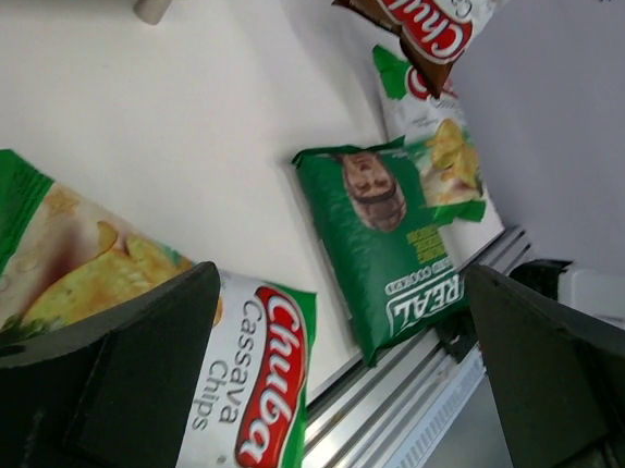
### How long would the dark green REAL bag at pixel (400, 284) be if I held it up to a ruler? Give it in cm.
Approx. 23.1 centimeters

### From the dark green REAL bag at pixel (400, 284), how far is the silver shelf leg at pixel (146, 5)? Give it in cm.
Approx. 37.4 centimeters

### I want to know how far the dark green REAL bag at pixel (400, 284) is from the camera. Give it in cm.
Approx. 46.3 centimeters

